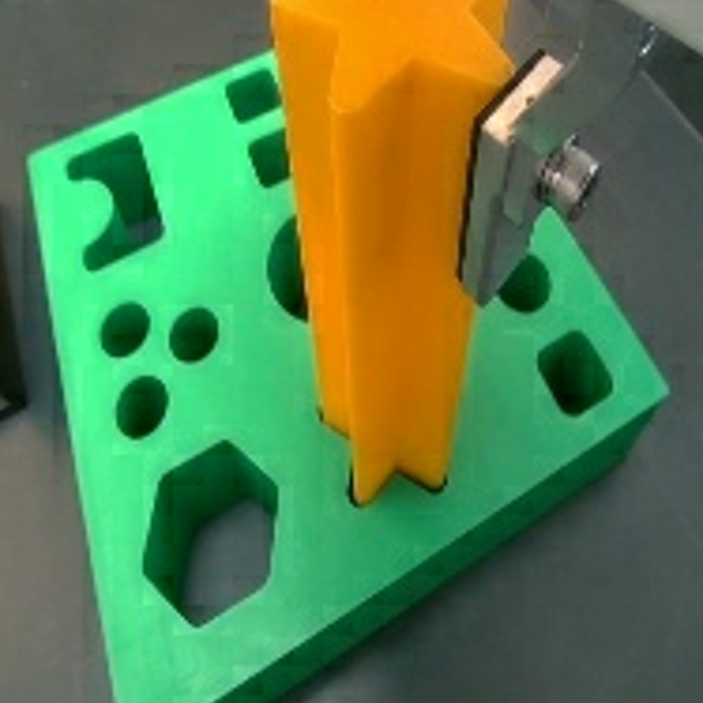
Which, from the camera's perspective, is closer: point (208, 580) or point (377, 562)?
point (377, 562)

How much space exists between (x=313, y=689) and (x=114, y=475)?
0.10 m

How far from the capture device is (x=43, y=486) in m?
0.29

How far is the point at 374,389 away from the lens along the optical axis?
178 mm

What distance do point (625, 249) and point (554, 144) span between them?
0.845ft

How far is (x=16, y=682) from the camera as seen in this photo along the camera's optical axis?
26.0cm

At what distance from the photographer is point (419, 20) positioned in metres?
0.12

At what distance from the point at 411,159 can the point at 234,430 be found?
14.0cm

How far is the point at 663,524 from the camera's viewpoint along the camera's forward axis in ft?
0.88

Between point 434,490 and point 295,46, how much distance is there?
0.465ft

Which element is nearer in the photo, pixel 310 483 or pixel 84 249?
pixel 310 483

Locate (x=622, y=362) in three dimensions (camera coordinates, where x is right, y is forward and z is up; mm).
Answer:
(115, 246, -4)

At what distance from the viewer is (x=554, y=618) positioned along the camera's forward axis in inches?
10.11

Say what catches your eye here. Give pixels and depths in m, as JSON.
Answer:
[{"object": "block", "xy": [317, 633], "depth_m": 0.211}]

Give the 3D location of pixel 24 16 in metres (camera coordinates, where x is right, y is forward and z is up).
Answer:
(-0.245, 0.434, 0.188)

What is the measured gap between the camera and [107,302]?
268 millimetres

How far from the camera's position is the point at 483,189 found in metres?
0.11
